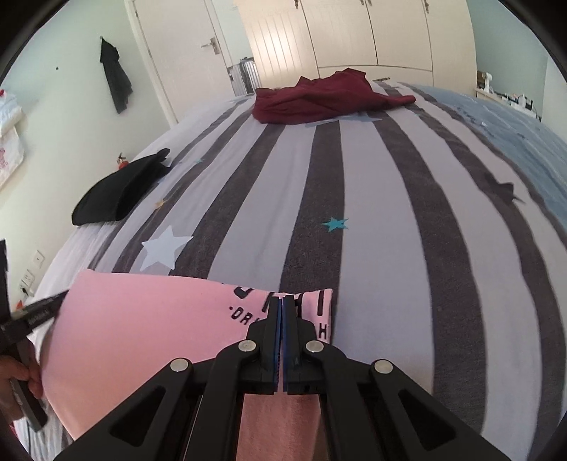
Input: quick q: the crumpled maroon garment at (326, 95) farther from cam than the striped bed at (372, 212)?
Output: yes
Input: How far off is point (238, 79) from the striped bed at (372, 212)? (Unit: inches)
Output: roughly 66.0 in
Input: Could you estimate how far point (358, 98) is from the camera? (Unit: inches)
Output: roughly 13.0 in
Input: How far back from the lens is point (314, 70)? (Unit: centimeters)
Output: roughly 104.5 cm
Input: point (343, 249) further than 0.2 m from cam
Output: no
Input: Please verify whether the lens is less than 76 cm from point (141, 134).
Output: no
